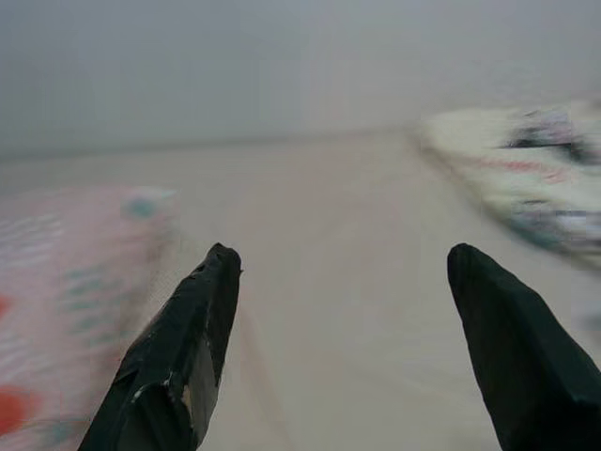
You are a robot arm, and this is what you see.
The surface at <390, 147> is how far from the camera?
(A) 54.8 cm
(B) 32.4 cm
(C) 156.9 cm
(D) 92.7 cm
(D)
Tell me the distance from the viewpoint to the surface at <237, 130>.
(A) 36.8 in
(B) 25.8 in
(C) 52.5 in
(A)
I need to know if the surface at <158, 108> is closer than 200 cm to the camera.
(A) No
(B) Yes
(B)
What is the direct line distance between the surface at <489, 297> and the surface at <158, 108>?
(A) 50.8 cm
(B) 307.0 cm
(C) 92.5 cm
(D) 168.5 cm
(C)
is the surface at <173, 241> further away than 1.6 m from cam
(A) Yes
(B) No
(B)
